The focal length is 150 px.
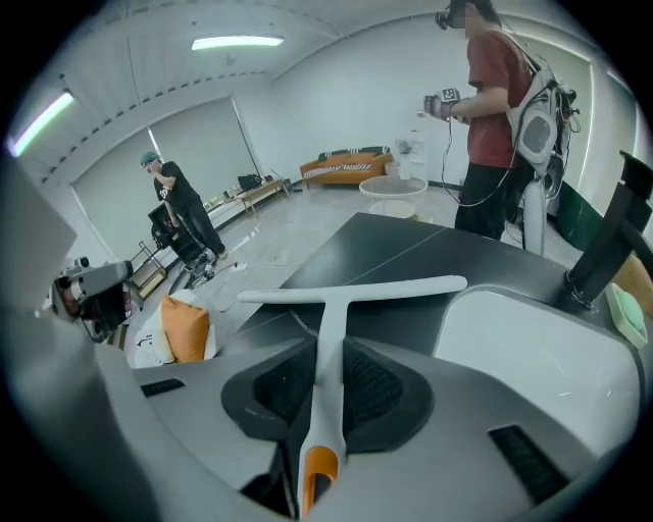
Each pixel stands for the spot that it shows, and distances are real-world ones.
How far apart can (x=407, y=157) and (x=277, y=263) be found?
1620 millimetres

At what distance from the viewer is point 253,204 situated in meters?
3.379

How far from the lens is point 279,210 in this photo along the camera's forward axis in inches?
109.44

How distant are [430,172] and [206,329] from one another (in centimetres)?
329.1

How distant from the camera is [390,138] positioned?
6.934ft

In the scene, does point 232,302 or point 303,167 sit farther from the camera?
point 303,167

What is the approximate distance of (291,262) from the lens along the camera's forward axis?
152.3cm

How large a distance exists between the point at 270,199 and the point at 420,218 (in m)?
3.432

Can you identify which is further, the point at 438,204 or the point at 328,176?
the point at 328,176

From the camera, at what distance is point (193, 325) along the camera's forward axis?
2.114ft

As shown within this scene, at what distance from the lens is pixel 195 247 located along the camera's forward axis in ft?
6.281

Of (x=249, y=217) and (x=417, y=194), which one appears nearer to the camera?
(x=417, y=194)

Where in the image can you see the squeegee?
(333, 306)

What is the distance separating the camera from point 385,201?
132.8 centimetres

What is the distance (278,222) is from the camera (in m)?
2.343

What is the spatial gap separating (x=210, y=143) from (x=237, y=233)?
2.121m

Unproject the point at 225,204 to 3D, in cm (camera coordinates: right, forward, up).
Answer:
(-226.0, 286.8, 125.7)

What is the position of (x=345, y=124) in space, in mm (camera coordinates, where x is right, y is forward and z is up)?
(292, 2383, 2643)
